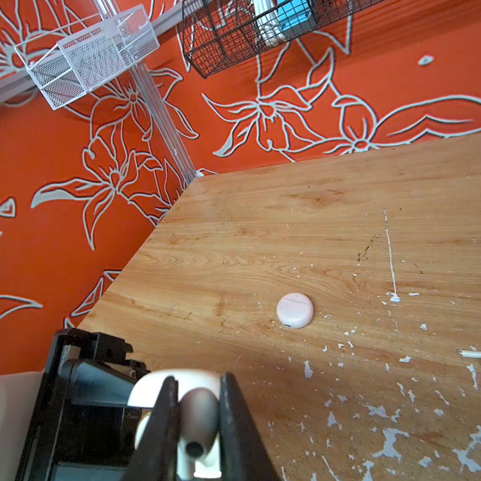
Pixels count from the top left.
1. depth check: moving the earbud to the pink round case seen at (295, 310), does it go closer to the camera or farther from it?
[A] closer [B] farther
B
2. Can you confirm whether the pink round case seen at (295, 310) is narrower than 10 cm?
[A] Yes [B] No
A
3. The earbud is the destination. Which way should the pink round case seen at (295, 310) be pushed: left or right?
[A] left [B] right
A
